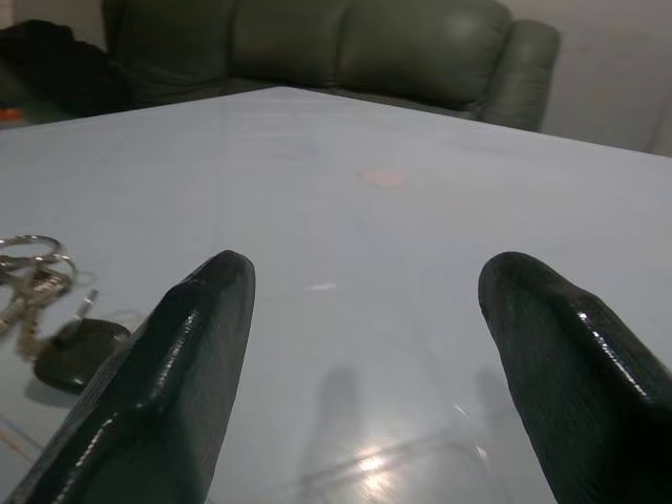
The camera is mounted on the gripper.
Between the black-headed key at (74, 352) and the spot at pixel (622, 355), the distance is 7.8 inches.
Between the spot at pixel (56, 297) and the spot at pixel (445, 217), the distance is 11.2 inches.
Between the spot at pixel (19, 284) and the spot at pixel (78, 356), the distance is 3.5 inches.
